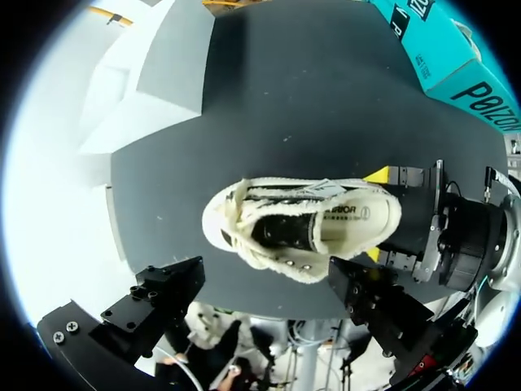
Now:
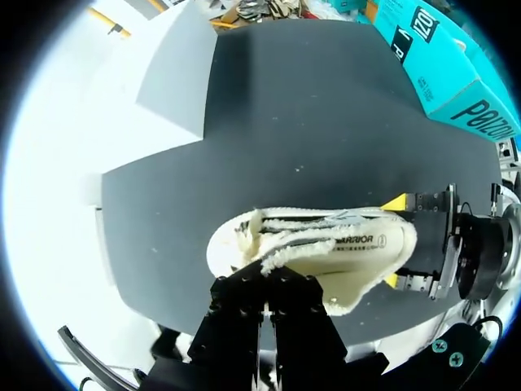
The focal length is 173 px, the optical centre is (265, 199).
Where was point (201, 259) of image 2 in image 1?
[198, 226]
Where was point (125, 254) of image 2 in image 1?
[132, 226]
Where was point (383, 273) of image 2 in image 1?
[363, 245]
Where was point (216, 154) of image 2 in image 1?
[213, 128]
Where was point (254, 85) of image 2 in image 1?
[248, 64]
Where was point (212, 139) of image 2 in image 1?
[209, 115]
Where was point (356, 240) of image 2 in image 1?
[339, 210]
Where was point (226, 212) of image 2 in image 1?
[220, 182]
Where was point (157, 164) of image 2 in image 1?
[160, 140]
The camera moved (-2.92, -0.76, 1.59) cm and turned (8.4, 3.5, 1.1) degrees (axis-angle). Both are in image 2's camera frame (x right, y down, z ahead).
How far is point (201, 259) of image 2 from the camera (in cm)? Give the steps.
Same point in image 1: (198, 226)
Lens distortion: too large to triangulate
Depth ≈ 25.2 cm
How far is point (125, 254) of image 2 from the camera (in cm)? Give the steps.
Same point in image 1: (132, 226)
Lens distortion: too large to triangulate
Depth ≈ 29.9 cm
